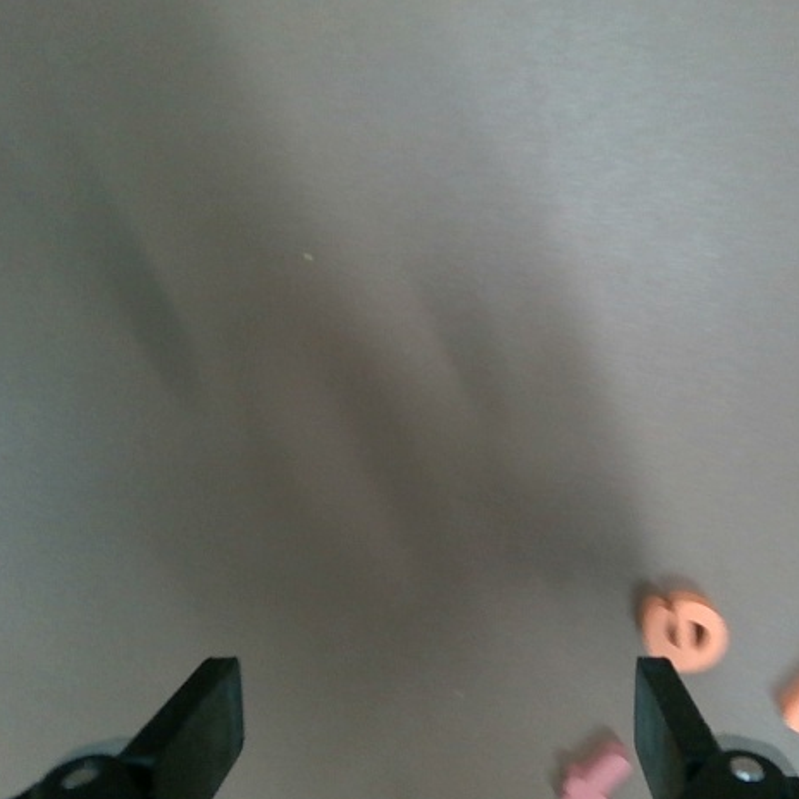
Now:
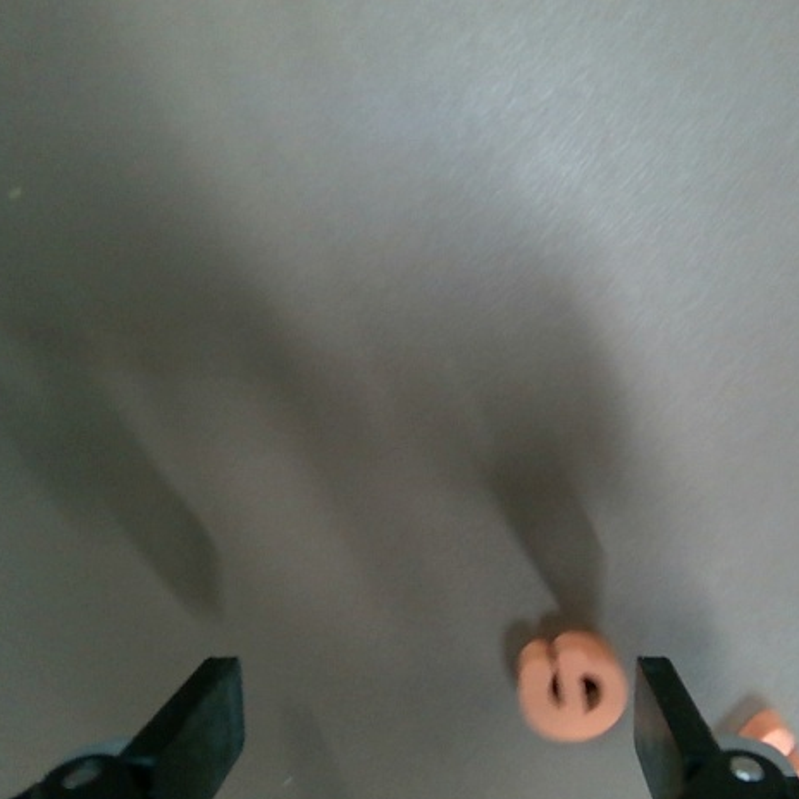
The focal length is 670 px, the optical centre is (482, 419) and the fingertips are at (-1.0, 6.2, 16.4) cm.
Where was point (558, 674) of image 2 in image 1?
[673, 620]
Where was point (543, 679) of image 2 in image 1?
[661, 622]
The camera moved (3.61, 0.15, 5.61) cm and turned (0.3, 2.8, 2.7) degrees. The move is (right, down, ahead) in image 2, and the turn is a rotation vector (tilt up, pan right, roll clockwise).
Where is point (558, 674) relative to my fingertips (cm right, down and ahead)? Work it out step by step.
Same point in image 1: (673, 620)
Lens distortion: small
Without the rotation = (673, 620) rotated by (-0.3, -2.8, -2.7) degrees = (648, 613)
Shift in x = 648 - 558 = 90 px
Pixels from centre = 648 - 482 = 166 px
Depth = (focal length · move right - pixels from centre · move ahead) / shift = (670 · 3.61 - 166 · 5.61) / 90 = (2418.7 - 931.26) / 90 = 1487.44 / 90 = 16.5 cm
Right of the camera = (x - centre x) · depth / focal length = (558 - 482) · 16.5 / 670 = 1.9 cm
Down from the camera = (y - centre y) · depth / focal length = (674 - 419) · 16.5 / 670 = 6.3 cm
From the fingertips = (right, down, depth) - fingertips = (1.9, 6.3, 16.5) - (-1.0, 6.2, 16.4) = (2.9, 0.1, 0.1) cm
If I closed now, would that point be between the fingertips? maybe
